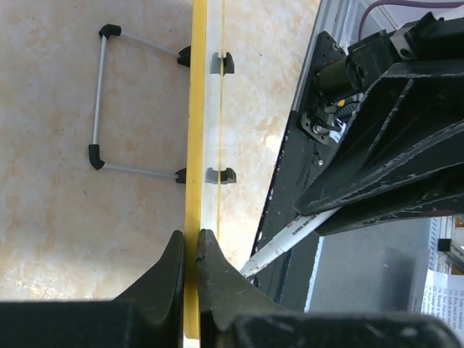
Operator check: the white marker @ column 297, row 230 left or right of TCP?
right

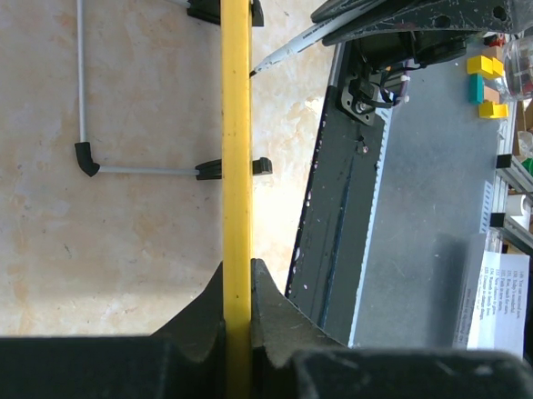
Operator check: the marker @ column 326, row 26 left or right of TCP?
right

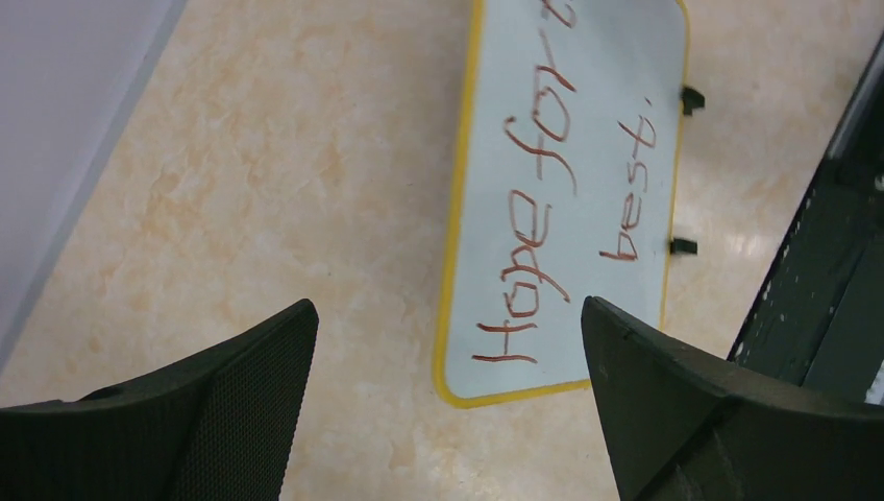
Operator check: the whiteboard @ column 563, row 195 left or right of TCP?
right

